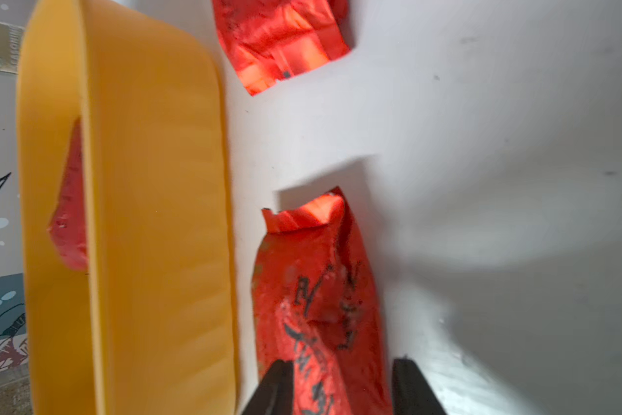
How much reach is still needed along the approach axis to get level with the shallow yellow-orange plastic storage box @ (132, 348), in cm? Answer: 2.4
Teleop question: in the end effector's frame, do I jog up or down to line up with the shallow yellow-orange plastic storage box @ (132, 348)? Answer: down
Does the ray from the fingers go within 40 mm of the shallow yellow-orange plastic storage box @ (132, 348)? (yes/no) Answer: no
